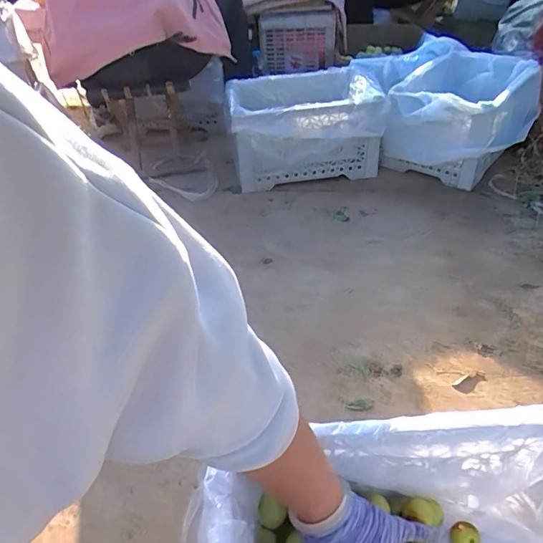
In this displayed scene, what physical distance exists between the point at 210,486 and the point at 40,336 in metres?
0.35

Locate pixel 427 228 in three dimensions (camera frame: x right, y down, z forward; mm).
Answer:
(408, -112, 1188)

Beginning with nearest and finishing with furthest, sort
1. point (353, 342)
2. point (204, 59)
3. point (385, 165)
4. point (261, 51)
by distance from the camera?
point (353, 342), point (204, 59), point (385, 165), point (261, 51)

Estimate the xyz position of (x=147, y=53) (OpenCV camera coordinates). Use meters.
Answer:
(-0.334, -0.590, 1.226)

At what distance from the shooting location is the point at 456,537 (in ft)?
1.85

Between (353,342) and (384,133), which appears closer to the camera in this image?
(353,342)

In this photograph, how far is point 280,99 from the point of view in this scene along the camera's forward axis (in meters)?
1.44

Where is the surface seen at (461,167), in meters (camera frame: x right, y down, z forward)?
(0.544, -0.296, 1.299)

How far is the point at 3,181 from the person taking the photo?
146 mm

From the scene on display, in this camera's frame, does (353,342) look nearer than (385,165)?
Yes

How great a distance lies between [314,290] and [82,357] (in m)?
0.85

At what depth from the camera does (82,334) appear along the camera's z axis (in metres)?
0.18

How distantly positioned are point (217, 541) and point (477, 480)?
33.6cm

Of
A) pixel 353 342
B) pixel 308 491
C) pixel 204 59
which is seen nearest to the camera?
pixel 308 491

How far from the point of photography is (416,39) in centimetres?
173.7

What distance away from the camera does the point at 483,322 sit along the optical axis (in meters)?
0.93

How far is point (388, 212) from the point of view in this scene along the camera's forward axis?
1.25 metres

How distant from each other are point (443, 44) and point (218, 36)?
0.84 metres

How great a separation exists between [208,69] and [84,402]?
1479 mm

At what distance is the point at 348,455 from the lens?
1.743 feet

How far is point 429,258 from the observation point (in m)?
1.11

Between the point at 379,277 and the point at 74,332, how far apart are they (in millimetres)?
950

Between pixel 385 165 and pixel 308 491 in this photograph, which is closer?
pixel 308 491
